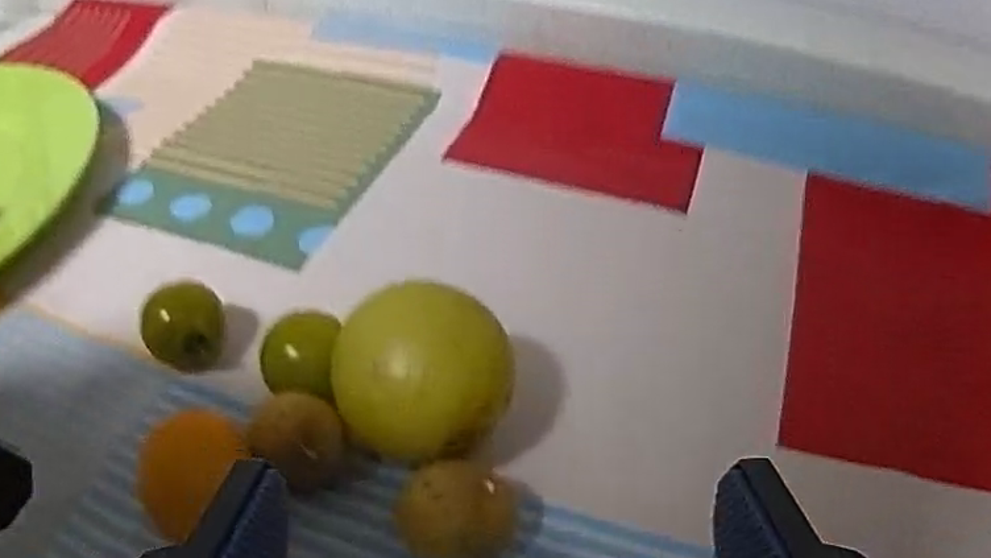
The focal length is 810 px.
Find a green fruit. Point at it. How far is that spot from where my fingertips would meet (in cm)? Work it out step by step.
Where the fingertips would meet: at (507, 474), depth ≈ 12.9 cm
Green fruit: at (419, 364), depth ≈ 19.9 cm
Ahead = object depth − fingertip depth = 19.9 − 12.9 = 7.0 cm
Right of the fingertips ≈ -2.1 cm
Down from the fingertips ≈ -0.8 cm
Straight-line distance = √(ahead² + right² + down²) = √(7.0² + (-2.1)² + (-0.8)²) = 7.4 cm
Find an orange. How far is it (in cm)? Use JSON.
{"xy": [185, 459], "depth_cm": 18.7}
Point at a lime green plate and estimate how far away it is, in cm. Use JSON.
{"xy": [16, 149], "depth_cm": 33.5}
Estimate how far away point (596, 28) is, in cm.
37.7
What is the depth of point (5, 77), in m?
0.370
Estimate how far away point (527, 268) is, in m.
0.291
